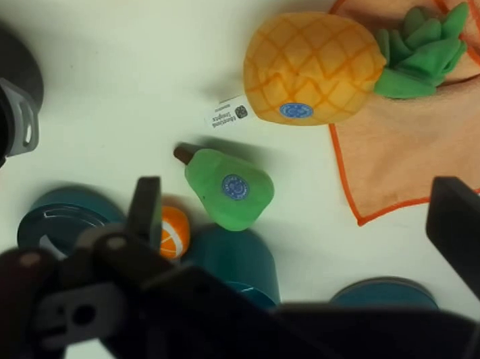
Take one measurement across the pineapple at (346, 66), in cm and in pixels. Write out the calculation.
True size ≈ 14.8 cm
Opposite edges: (243, 72), (458, 60)
Size in the image = √((458 - 243)² + (72 - 60)²) = 215 px
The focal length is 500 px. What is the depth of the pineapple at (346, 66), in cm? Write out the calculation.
Depth = focal length · true size / size in the image = 500 · 14.8 / 215 = 34.4 cm
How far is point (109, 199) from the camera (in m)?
0.504
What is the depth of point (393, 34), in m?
0.364
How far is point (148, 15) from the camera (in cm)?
40.1
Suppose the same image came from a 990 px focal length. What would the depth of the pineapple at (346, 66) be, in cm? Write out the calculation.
Depth = focal length · true size / size in the image = 990 · 14.8 / 215 = 68.1 cm
